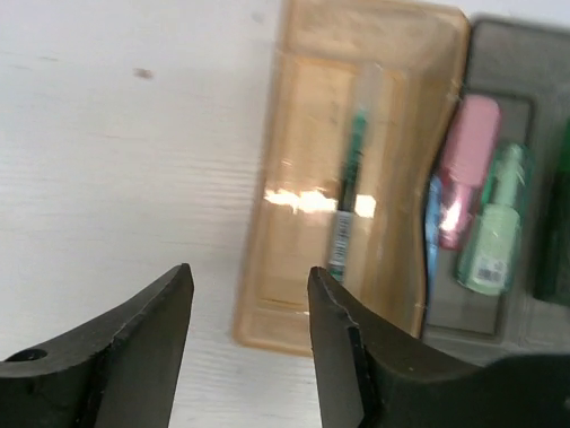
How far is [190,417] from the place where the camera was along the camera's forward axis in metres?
0.254

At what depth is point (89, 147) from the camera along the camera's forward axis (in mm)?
255

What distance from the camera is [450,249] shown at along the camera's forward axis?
0.831 feet

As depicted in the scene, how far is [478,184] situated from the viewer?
0.249 meters

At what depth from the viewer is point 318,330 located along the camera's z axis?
0.122m

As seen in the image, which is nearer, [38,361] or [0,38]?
[38,361]

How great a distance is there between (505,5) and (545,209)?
123 millimetres

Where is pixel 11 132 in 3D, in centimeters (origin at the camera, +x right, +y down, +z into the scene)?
(-16.0, -4.8, 25.2)

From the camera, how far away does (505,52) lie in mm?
209

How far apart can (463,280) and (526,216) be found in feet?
0.171

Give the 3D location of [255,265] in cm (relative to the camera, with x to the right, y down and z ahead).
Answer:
(-1.7, 3.0, 25.7)

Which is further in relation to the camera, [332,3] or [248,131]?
[248,131]

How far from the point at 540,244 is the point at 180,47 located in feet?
0.775

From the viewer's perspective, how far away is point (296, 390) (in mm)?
258

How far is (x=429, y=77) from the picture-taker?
23.9 cm

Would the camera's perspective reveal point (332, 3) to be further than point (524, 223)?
No

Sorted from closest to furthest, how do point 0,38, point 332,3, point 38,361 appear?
point 38,361 → point 332,3 → point 0,38

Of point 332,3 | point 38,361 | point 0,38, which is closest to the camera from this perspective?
point 38,361

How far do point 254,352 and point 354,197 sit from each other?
0.108 m

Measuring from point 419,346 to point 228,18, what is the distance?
0.232 meters

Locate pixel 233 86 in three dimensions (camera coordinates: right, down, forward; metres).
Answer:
(-0.030, -0.074, 0.259)

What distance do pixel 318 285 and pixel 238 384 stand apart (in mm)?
155

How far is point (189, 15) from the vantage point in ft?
0.850
